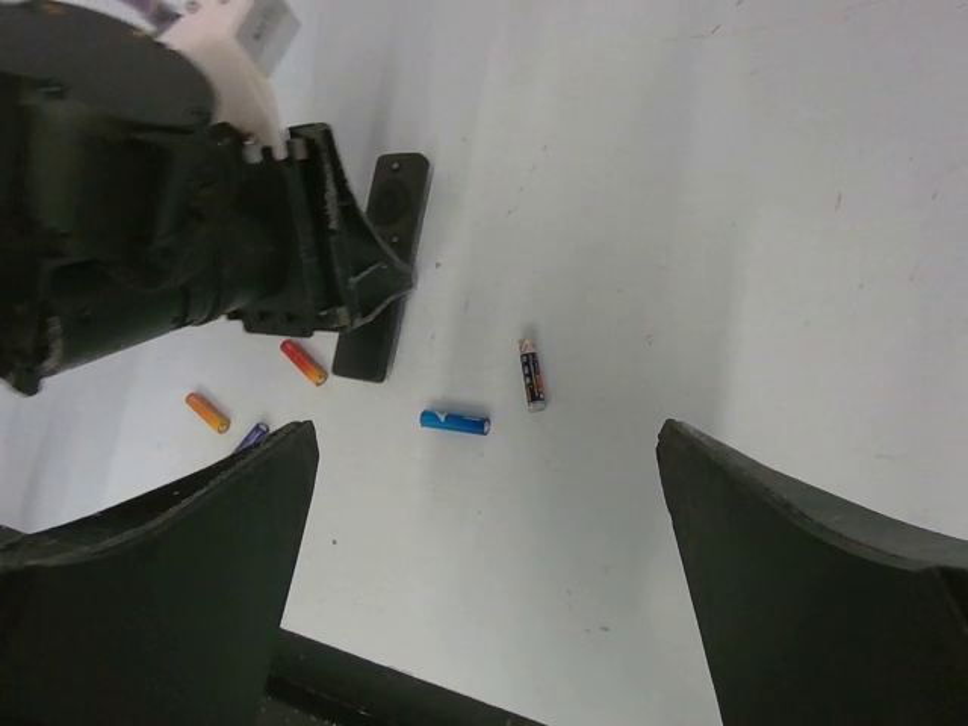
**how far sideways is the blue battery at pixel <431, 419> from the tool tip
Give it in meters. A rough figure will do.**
0.03 m to the left.

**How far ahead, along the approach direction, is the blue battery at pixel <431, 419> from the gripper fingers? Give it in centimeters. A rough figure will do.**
12 cm.

